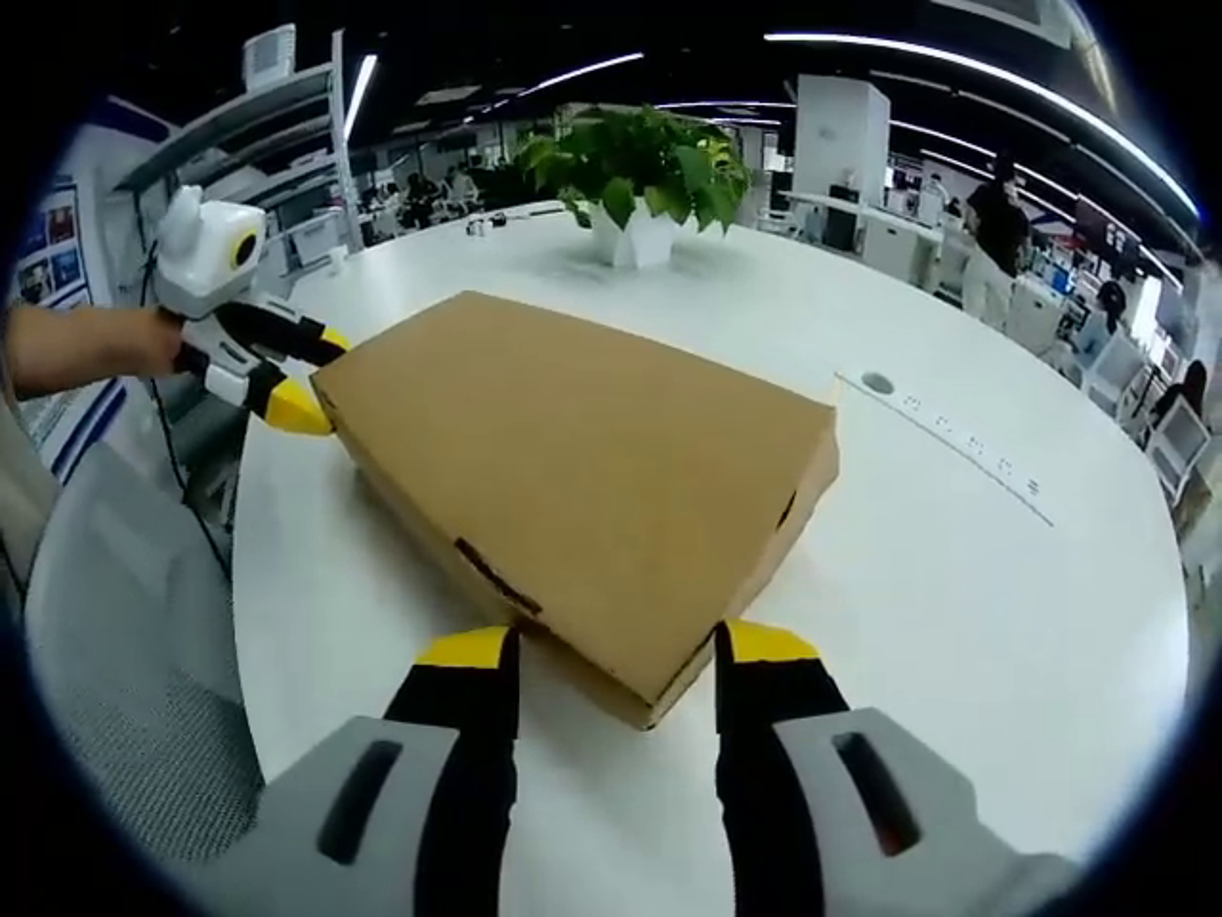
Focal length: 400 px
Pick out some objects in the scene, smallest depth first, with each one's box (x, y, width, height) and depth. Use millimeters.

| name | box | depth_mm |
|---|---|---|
| green potted plant | [517, 107, 231, 160] | 490 |
| white office chair | [754, 208, 44, 29] | 3654 |
| white office chair | [374, 206, 29, 33] | 4138 |
| white office chair | [432, 180, 28, 44] | 4436 |

